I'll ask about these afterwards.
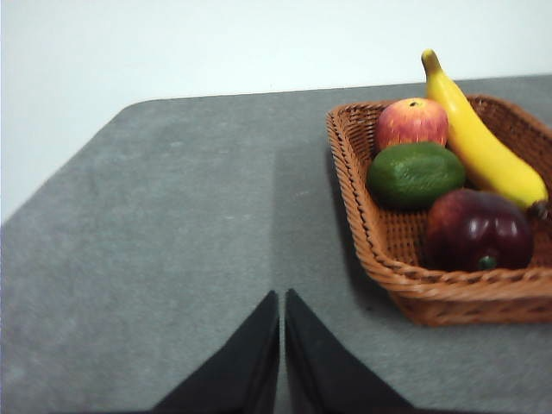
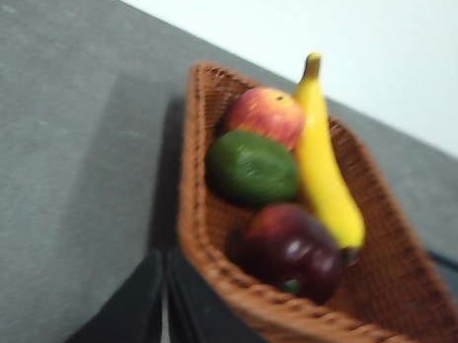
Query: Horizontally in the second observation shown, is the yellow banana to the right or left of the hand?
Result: Right.
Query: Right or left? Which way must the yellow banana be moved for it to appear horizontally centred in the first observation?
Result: Left.
